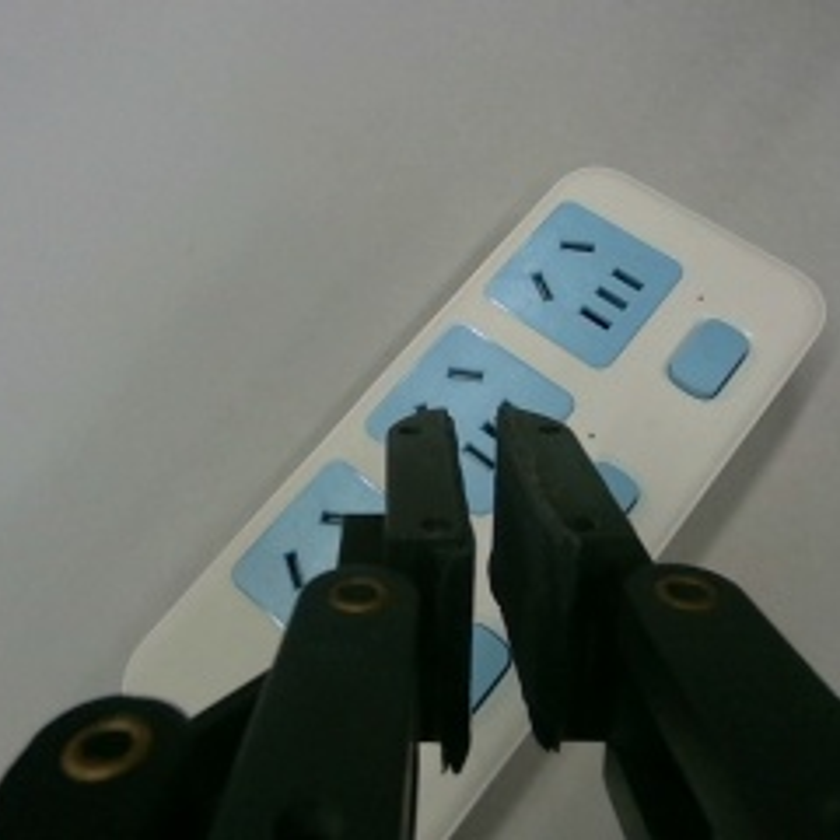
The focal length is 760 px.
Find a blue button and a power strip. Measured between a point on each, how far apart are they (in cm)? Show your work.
Blue button: pixel (708, 358), depth ≈ 16.4 cm
Power strip: pixel (628, 323), depth ≈ 17.1 cm
Difference across the image ≈ 1.8 cm
Depth difference = 17.1 - 16.4 = 0.7 cm
Distance = √(difference across the image² + depth difference²) = √(1.8² + 0.7²) = 1.9 cm
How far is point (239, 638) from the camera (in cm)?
15.3
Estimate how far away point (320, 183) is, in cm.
23.2
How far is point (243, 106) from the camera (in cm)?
24.7
